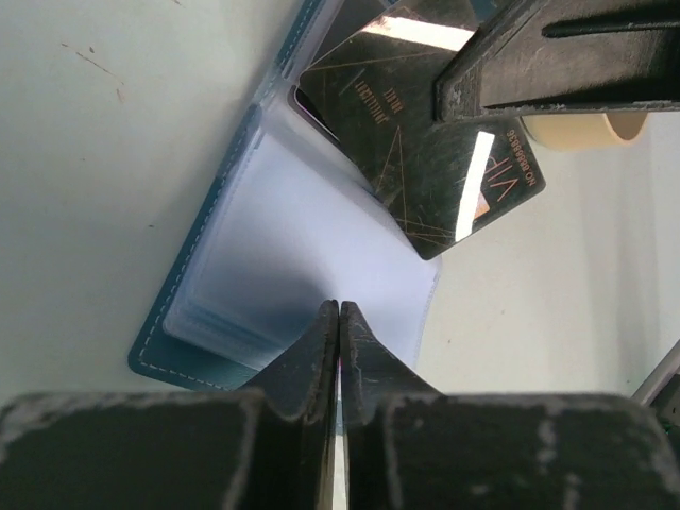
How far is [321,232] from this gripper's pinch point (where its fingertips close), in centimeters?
2.6

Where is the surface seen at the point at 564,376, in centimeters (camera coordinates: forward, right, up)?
(28.8, 14.3, -7.8)

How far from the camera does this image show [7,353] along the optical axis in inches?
4.21

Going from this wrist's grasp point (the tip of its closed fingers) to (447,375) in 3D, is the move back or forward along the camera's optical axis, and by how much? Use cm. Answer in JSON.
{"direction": "forward", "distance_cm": 6.3}

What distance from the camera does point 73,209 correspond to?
11.5 cm

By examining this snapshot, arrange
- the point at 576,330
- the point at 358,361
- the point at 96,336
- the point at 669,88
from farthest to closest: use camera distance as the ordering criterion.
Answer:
the point at 576,330, the point at 669,88, the point at 96,336, the point at 358,361

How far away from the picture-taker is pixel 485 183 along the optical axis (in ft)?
0.532

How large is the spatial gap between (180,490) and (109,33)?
0.126m

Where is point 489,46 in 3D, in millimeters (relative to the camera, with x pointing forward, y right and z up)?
(134, 44, 61)

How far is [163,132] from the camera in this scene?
12.8 centimetres

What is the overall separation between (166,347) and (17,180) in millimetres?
55

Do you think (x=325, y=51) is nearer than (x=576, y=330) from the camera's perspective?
Yes

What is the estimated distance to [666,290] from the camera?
0.414m

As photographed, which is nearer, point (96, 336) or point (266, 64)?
point (96, 336)

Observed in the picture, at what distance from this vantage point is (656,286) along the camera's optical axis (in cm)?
39.4

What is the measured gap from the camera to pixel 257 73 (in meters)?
0.146

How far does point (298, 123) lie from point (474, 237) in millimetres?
113

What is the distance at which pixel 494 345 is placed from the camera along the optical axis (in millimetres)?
237

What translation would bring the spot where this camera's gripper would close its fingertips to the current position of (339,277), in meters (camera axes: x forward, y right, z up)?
(0.008, 0.000, 0.010)

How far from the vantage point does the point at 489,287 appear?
0.759 ft

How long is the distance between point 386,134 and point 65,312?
0.353 feet

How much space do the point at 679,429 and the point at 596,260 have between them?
17.5 cm

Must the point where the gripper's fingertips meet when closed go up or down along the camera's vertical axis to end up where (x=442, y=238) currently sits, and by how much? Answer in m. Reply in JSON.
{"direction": "up", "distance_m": 0.024}

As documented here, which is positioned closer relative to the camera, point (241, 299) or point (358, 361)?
point (358, 361)

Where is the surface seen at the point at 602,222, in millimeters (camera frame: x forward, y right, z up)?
(318, 185, 23)

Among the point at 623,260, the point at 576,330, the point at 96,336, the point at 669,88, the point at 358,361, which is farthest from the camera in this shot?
the point at 623,260

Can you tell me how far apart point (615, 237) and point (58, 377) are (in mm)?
354
